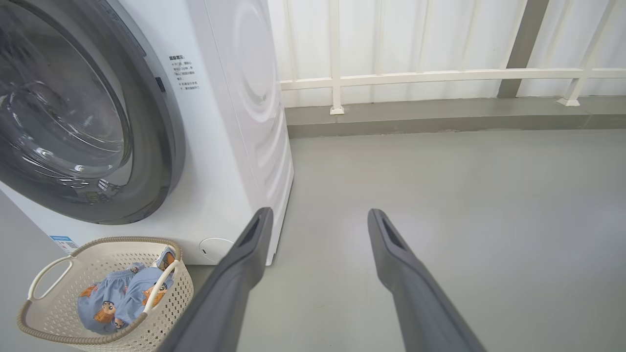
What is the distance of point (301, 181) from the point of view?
0.910 m

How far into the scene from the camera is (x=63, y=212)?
18.94 inches

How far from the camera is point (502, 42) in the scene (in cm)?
101.6

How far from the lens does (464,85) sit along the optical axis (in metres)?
1.216

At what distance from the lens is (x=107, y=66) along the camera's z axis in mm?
319

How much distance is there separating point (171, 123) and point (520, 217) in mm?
857

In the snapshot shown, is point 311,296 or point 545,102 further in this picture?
point 545,102

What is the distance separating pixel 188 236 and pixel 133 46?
15.46 inches

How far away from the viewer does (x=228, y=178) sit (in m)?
0.438

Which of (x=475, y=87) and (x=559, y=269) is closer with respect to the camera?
(x=559, y=269)

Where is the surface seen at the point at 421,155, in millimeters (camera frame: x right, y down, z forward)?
(442, -80, 980)

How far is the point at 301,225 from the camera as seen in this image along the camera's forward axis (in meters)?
0.725

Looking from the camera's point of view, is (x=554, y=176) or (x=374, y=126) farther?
(x=374, y=126)

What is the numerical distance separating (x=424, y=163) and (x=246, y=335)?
805 mm

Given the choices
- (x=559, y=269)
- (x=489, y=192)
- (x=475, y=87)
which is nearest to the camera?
(x=559, y=269)

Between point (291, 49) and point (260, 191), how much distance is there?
819 millimetres

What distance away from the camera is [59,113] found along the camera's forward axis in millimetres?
450

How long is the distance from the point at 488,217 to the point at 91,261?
40.30 inches

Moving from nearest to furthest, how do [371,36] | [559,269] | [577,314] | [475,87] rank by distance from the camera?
[577,314], [559,269], [371,36], [475,87]

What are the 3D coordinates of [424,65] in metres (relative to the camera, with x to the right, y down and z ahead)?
(0.517, -0.504, 1.110)

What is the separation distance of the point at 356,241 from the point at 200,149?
451mm

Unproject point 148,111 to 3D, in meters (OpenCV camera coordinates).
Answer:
(-0.226, -0.088, 0.334)

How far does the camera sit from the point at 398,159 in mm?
967
